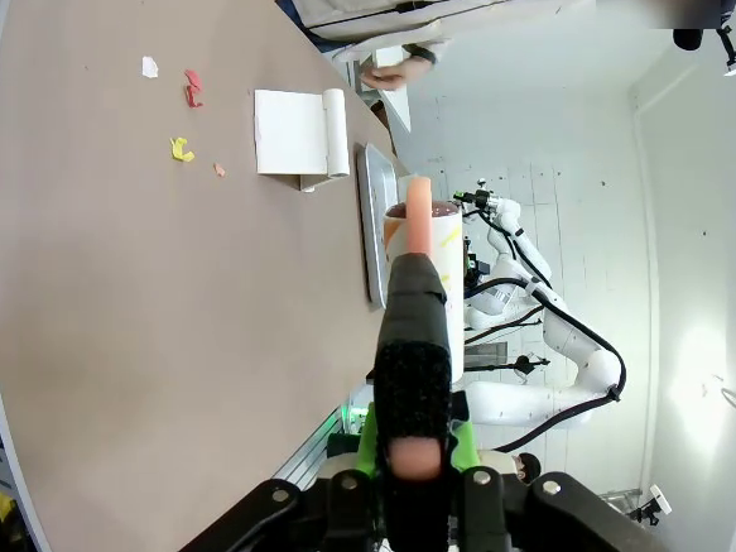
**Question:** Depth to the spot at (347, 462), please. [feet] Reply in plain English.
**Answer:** Close to 0.4 feet.

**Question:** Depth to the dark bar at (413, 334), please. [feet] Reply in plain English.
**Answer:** Close to 0.3 feet.

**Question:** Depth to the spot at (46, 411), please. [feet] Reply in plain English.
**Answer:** Close to 0.7 feet.

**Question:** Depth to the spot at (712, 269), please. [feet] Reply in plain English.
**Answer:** Close to 8.3 feet.

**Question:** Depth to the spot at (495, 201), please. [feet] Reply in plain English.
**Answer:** Close to 7.5 feet.

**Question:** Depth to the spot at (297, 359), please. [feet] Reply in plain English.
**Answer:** Close to 1.9 feet.

